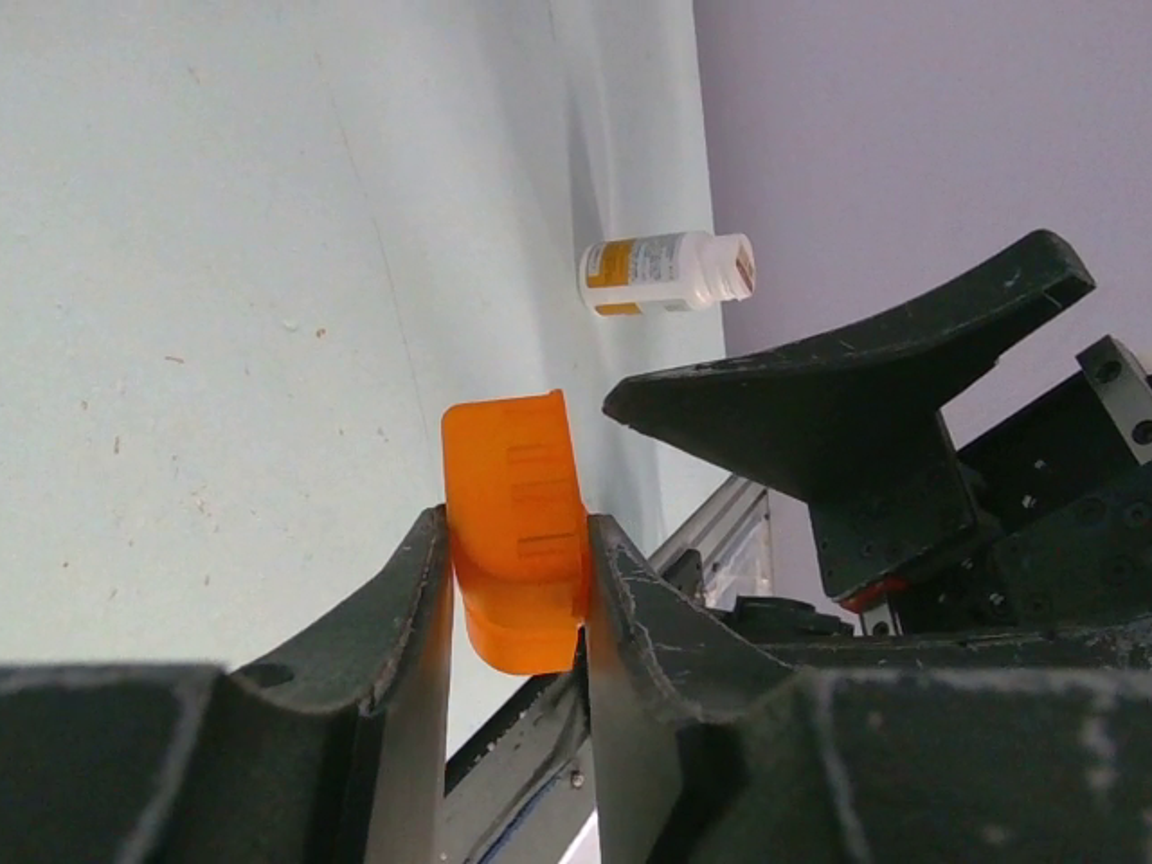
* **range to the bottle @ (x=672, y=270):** 47.9 centimeters.
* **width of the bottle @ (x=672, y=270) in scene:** 4.6 centimeters.
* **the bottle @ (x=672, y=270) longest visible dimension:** 11.0 centimeters.
